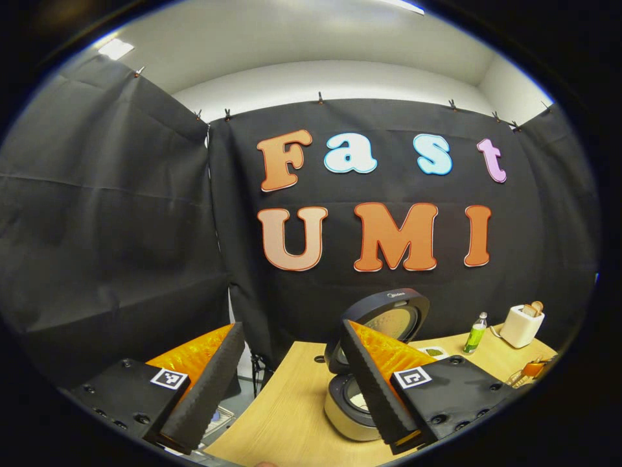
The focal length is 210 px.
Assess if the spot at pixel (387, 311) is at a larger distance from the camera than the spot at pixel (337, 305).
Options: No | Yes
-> No
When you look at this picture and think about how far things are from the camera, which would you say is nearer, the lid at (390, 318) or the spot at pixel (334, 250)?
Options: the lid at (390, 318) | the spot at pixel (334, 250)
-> the lid at (390, 318)
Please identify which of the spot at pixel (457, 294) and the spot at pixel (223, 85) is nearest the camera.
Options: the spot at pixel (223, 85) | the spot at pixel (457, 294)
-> the spot at pixel (457, 294)
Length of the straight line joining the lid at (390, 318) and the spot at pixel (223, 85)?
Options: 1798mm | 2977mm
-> 1798mm
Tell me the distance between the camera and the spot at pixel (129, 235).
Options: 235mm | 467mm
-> 467mm
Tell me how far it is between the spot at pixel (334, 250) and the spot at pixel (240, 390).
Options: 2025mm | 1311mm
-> 1311mm
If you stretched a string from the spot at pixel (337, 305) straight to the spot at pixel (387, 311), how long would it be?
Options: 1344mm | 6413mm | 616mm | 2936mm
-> 616mm
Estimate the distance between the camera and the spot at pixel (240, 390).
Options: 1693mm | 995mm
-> 995mm
